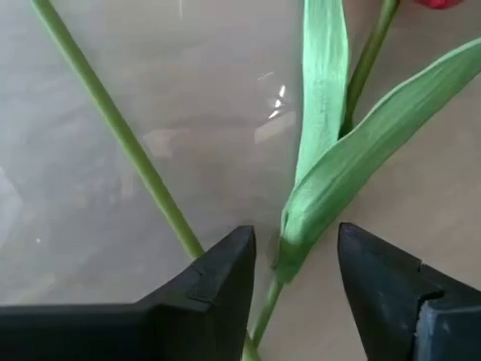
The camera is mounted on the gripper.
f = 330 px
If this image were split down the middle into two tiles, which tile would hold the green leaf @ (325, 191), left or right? right
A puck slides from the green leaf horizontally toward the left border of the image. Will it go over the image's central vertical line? yes
